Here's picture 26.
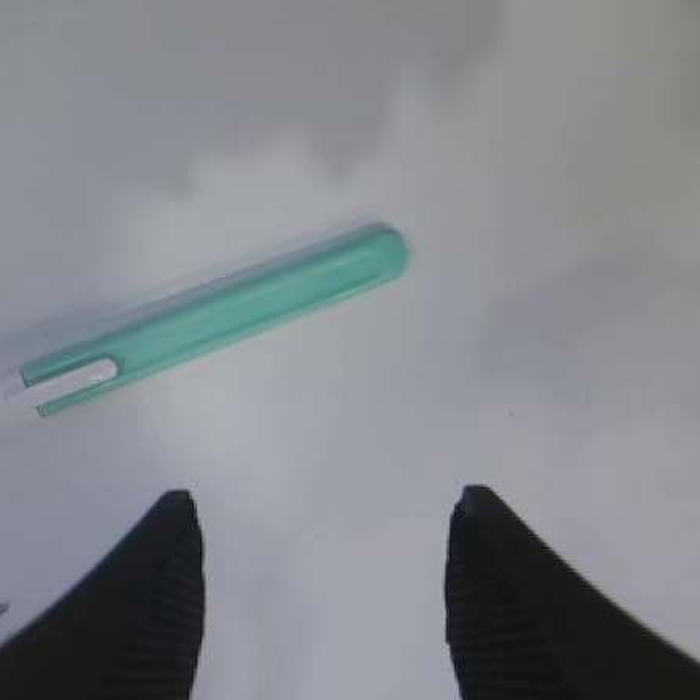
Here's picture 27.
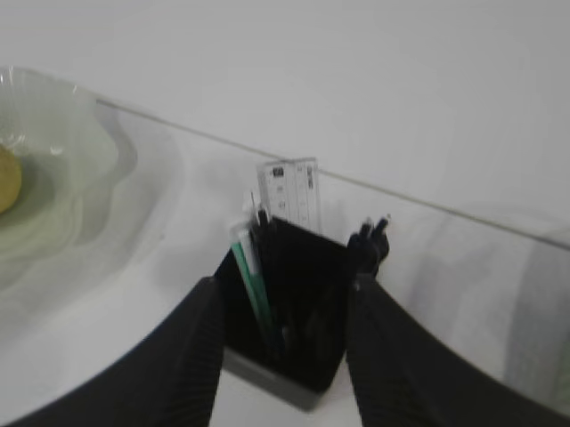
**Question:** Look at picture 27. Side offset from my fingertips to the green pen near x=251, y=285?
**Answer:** Left 15 millimetres

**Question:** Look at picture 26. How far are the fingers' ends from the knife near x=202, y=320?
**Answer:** Approximately 115 millimetres

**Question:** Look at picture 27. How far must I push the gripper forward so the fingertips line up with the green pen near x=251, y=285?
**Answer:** Approximately 98 millimetres

